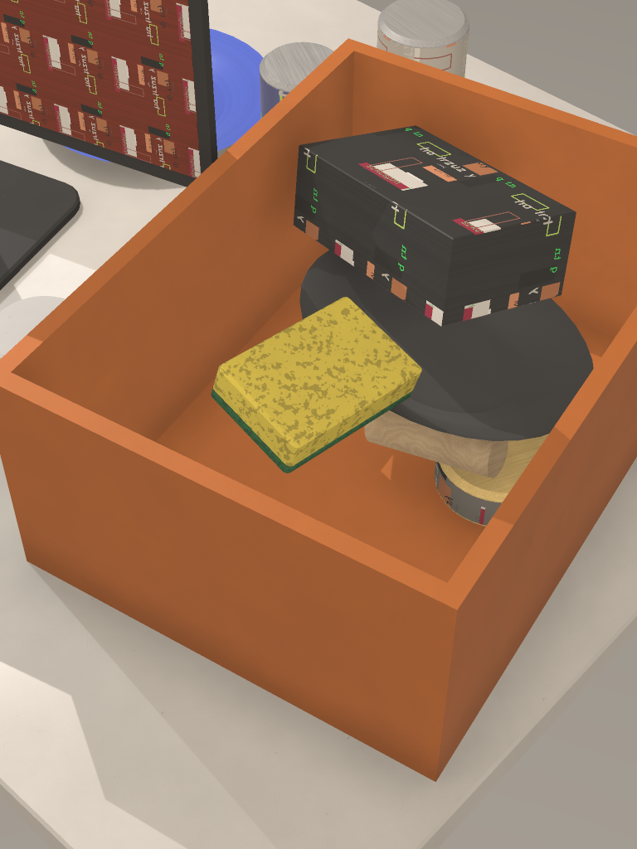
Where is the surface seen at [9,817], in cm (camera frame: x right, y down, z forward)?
(-34.2, 43.4, 157.8)

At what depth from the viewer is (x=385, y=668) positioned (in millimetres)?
763

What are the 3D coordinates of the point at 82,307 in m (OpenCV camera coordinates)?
(-0.138, -0.069, 0.836)

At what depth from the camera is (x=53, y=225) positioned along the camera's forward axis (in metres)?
1.133

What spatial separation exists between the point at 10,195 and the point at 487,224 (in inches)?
17.87

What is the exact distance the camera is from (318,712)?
838 mm

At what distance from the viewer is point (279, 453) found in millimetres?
818

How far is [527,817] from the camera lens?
1.578 meters

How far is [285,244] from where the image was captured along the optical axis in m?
1.043

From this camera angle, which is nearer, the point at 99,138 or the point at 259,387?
the point at 259,387

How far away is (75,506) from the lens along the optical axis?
83.4cm

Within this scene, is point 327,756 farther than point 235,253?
No

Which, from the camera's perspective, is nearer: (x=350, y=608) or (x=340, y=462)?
(x=350, y=608)

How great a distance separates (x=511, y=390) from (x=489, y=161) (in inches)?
6.90

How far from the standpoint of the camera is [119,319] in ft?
2.885

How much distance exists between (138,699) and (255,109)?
1.898ft

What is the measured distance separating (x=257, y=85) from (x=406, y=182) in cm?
36.9
